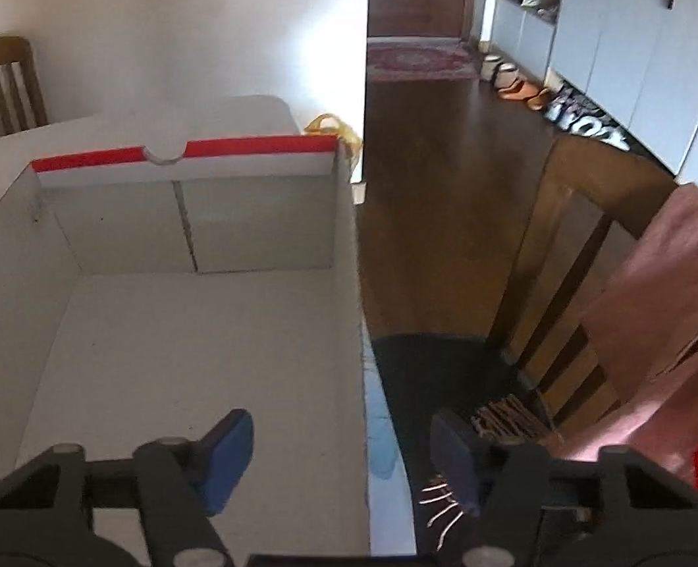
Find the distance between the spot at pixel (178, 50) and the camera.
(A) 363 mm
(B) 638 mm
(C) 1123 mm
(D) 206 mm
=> C
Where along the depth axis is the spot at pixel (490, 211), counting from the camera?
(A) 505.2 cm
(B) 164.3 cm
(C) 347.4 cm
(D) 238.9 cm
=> B
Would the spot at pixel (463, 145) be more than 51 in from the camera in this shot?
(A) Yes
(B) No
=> A
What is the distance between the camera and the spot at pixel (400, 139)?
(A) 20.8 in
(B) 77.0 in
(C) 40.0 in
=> B
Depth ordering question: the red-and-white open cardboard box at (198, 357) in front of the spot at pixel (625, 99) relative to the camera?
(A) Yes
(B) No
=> A
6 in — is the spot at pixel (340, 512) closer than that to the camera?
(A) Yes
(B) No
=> B
